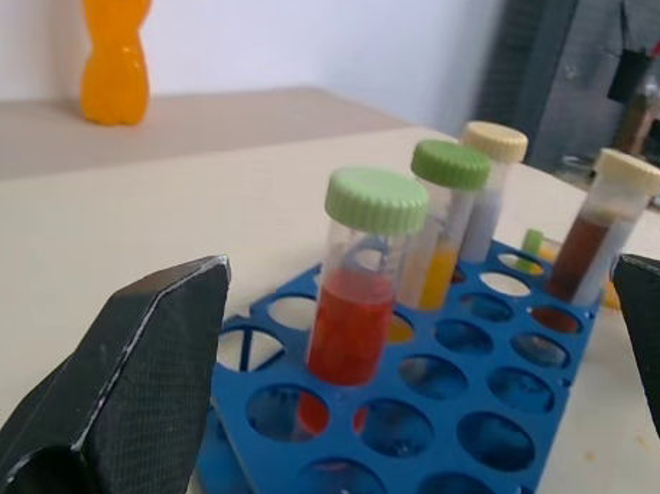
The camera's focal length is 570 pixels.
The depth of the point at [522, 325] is 0.27 m.
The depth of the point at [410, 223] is 0.18 m.
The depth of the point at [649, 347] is 0.09 m.
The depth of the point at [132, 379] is 0.07 m.
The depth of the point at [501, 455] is 0.21 m.
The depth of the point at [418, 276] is 0.26 m.
